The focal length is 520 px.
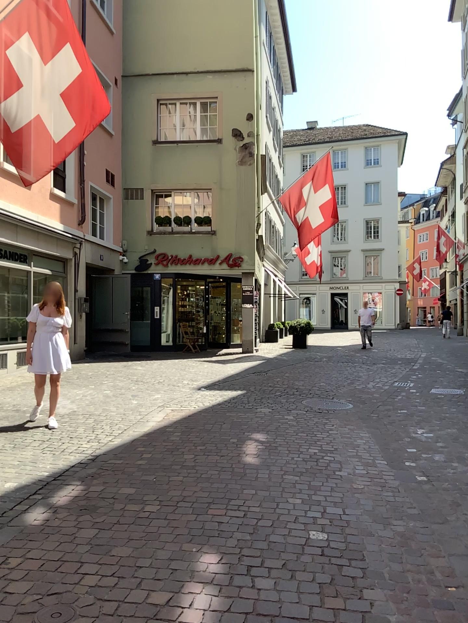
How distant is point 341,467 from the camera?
4.37m

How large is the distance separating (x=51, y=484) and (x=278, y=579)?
2142mm

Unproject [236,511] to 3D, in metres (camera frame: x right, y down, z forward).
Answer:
(0.01, 1.35, 3.46)

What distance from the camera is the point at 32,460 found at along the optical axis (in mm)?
4543

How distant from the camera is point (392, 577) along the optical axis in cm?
266

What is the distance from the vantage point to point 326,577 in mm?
2635

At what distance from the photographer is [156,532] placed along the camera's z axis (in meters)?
3.12

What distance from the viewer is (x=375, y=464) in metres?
4.46

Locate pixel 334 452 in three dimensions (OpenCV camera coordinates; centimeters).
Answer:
(90, 131, 473)

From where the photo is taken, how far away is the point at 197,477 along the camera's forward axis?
4109 mm

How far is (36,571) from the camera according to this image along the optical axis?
8.82 ft

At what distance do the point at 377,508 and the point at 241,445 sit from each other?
5.37 feet

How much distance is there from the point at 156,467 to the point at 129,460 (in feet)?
1.08

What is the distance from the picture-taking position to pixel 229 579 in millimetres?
2590

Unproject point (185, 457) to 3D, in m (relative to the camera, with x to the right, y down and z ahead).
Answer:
(-0.44, 1.31, 4.58)
